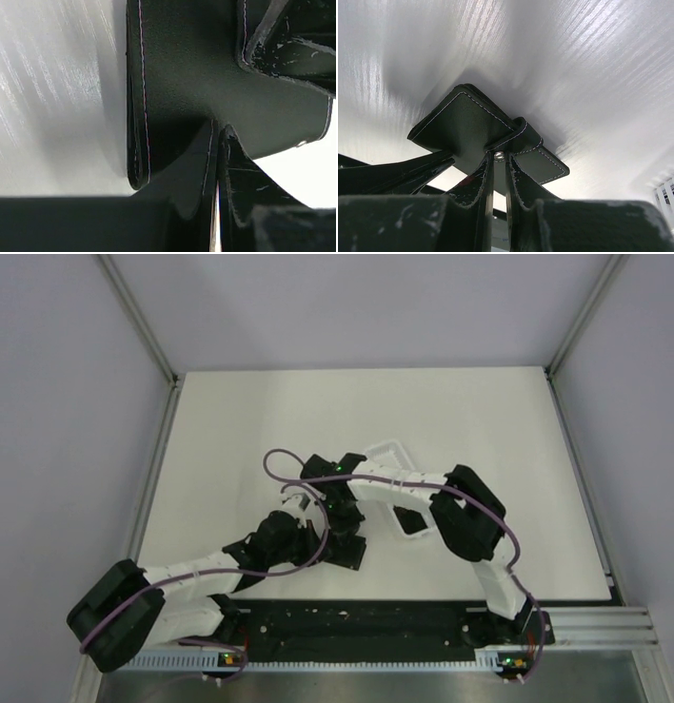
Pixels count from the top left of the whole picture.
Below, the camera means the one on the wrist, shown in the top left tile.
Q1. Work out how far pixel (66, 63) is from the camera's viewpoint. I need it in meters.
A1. ~0.129 m

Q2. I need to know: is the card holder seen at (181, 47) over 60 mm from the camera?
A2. Yes

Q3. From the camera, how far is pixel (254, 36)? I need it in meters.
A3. ~0.129 m

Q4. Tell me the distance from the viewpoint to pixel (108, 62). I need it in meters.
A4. ~0.135 m

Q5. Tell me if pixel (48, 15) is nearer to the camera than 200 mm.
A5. Yes

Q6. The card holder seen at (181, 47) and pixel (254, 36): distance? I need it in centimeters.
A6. ~2.7 cm

